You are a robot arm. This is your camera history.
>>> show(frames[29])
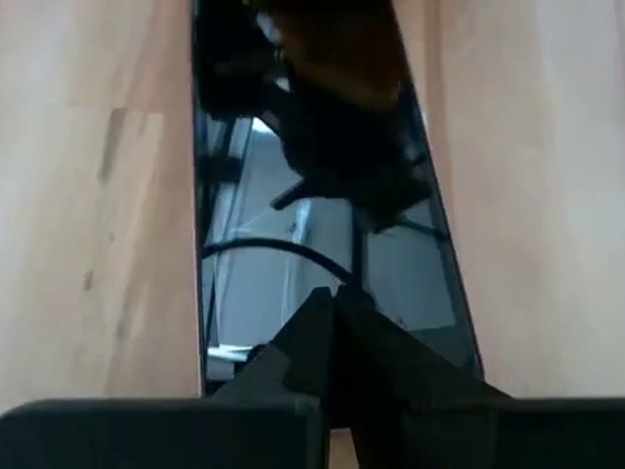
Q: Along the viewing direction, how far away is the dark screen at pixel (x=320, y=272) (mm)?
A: 111 millimeters
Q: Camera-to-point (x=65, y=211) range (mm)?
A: 113 millimeters
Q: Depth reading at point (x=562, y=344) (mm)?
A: 111 millimeters
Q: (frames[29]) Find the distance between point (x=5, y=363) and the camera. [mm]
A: 100 millimeters
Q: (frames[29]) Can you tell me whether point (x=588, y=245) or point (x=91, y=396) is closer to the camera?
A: point (x=91, y=396)
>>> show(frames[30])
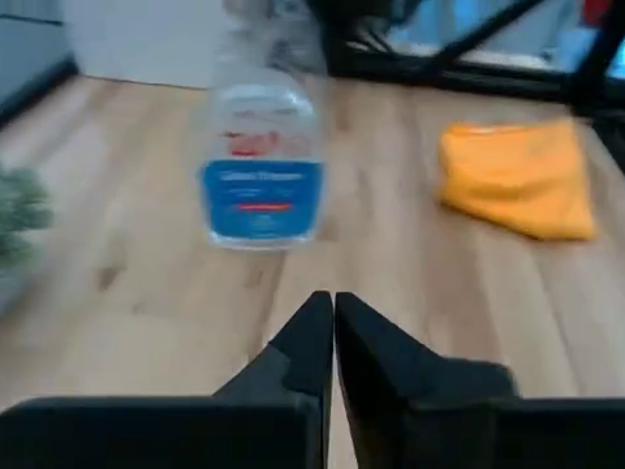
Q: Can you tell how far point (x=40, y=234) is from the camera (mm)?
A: 377 millimeters
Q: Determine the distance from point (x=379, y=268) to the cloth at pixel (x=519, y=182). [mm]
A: 178 millimeters
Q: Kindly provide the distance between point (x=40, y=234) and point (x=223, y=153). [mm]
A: 206 millimeters
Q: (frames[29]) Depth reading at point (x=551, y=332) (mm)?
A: 112 millimeters
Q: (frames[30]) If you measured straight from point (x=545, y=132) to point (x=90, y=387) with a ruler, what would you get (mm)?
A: 527 millimeters
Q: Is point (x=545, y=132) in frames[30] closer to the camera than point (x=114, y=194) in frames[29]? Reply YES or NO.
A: NO
